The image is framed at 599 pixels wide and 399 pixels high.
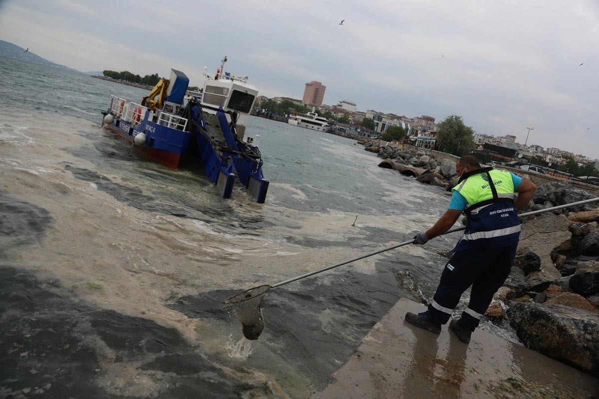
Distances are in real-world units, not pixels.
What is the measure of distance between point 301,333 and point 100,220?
434 centimetres

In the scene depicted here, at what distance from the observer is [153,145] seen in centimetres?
1477

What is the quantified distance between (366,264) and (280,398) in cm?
439

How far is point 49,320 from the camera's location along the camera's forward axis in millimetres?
3525

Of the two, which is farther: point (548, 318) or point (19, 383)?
point (548, 318)

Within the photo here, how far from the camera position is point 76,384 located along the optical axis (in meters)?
2.86

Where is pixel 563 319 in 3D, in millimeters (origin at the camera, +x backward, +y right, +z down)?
(-3941, 2699, 1226)

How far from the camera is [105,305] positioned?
399 centimetres

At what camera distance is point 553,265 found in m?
8.18

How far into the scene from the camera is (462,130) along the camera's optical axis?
222 ft

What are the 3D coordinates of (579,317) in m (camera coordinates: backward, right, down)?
(-3.95, 2.86, 1.21)

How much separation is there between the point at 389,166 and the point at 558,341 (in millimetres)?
35611

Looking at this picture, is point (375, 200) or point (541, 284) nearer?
point (541, 284)

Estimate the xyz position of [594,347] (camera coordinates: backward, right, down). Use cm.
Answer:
(-360, 275, 138)

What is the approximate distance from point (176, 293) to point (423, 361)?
294cm

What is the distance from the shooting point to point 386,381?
296 centimetres

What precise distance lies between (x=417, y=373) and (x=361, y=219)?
31.1ft

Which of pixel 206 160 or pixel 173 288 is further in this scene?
pixel 206 160

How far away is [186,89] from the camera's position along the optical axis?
17062 mm

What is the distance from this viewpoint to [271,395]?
3.13 metres

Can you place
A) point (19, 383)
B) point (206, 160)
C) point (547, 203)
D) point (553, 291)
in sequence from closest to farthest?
point (19, 383) → point (553, 291) → point (206, 160) → point (547, 203)

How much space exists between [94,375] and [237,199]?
8.75 m

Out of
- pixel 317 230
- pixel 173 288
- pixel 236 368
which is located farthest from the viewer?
pixel 317 230
